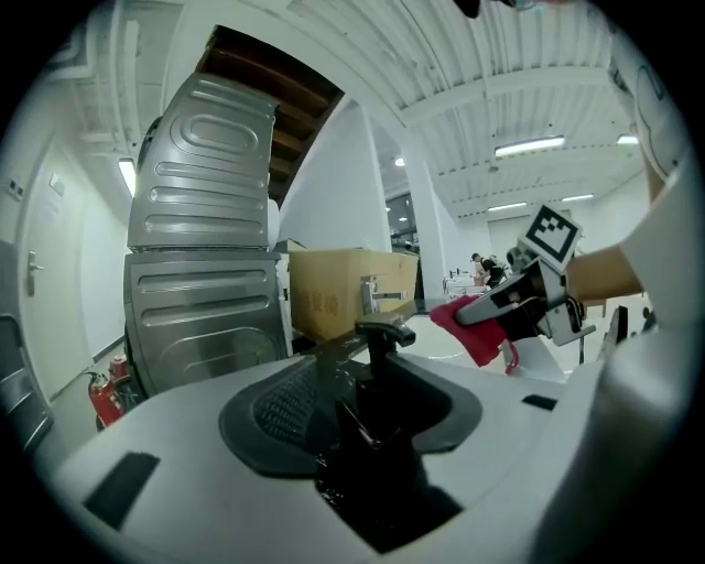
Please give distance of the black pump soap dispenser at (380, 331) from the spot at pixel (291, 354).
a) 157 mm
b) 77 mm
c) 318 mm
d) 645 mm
d) 645 mm
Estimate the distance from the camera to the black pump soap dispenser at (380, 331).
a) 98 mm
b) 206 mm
a) 98 mm
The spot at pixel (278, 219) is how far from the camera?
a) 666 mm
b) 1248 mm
a) 666 mm
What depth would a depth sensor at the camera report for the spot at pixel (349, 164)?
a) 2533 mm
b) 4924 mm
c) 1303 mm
c) 1303 mm
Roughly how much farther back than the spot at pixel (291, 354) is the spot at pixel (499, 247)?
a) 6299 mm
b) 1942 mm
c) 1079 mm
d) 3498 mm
d) 3498 mm
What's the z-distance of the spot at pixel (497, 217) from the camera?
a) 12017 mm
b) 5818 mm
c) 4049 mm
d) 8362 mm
c) 4049 mm
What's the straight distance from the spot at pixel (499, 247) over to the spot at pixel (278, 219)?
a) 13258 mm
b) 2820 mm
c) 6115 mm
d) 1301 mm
c) 6115 mm
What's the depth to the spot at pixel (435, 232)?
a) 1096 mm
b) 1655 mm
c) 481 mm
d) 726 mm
b) 1655 mm
